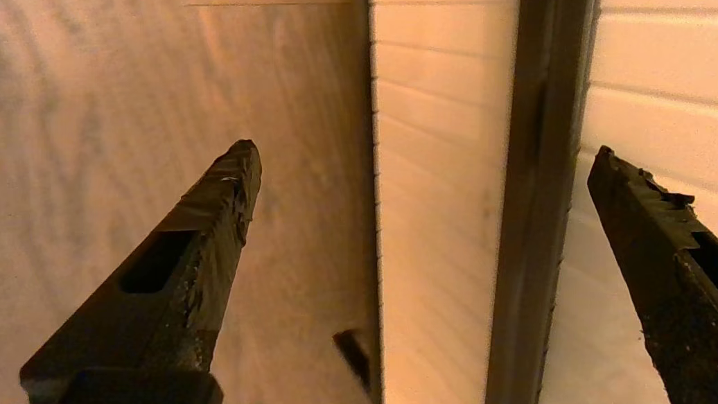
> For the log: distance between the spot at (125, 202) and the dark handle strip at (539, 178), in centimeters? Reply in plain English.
The estimated distance from the dark handle strip at (539, 178) to the spot at (125, 202) is 31.8 centimeters.
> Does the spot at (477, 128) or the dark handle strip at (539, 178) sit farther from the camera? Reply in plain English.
Between the dark handle strip at (539, 178) and the spot at (477, 128), the one that lies farther from the camera is the spot at (477, 128).
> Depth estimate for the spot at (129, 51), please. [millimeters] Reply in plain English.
The spot at (129, 51) is at a depth of 322 millimeters.
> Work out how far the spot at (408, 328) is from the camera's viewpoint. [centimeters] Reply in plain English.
The camera sees the spot at (408, 328) at a depth of 30.6 centimeters.
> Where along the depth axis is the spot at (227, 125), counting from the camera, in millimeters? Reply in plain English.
From where the picture was taken, the spot at (227, 125) is about 368 millimeters away.
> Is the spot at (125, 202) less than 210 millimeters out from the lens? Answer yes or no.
no
